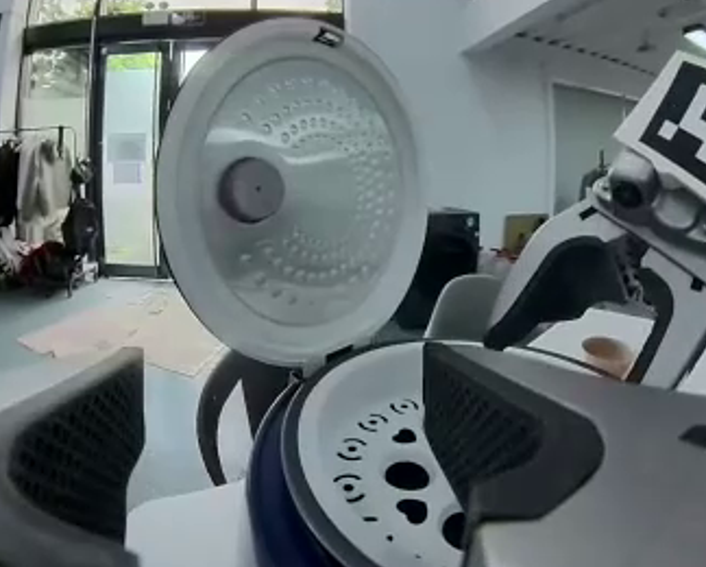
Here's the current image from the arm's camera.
### Give me the range from the camera to pixel x=334, y=262. (in meters) Reply in plain English.
The depth is 0.29 metres.

### Depth estimate for pixel x=495, y=90, please. (in meters) Reply in plain English.
Approximately 3.22 metres.

### What's the distance from my viewpoint to pixel x=81, y=190 (meters)? Reply in plain English.
Somewhere near 2.53 metres.

